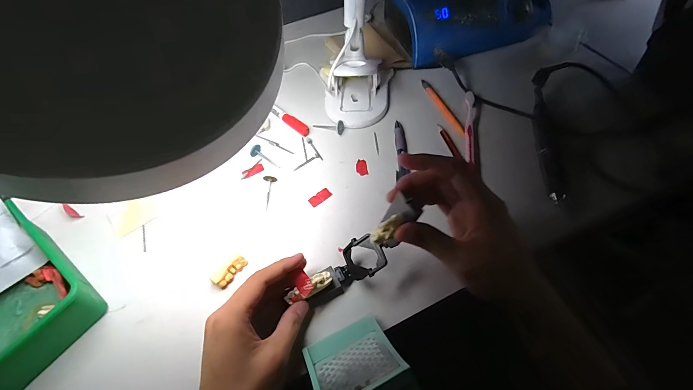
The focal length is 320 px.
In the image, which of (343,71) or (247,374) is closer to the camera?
(247,374)

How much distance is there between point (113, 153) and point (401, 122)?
36.1 centimetres

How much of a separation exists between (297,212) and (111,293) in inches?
8.71

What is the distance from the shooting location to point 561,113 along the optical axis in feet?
1.450

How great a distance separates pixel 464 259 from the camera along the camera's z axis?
25.6 cm

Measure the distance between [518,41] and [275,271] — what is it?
21.89 inches

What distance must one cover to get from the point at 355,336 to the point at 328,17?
523 mm

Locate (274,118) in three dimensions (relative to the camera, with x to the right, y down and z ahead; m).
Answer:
(-0.111, -0.117, 0.489)

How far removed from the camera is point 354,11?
0.406m

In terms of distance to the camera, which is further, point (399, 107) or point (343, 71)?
point (399, 107)

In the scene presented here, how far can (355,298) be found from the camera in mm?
336

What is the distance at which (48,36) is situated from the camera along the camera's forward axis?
0.209 meters

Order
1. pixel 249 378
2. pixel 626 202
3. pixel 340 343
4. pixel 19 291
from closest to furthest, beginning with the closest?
pixel 249 378
pixel 340 343
pixel 19 291
pixel 626 202

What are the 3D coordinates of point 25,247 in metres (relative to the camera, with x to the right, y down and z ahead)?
(-0.348, 0.057, 0.347)

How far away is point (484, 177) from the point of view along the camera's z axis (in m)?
0.414

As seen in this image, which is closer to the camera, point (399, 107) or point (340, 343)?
point (340, 343)

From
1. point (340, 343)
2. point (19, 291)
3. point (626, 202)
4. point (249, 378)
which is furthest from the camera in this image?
point (626, 202)

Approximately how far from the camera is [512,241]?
0.253 meters

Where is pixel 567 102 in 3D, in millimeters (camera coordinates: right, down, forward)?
(305, -128, 441)

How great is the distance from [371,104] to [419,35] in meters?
0.144

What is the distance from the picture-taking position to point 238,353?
0.251 meters

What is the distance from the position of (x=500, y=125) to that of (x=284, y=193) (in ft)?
1.028

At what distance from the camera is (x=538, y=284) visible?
0.273m
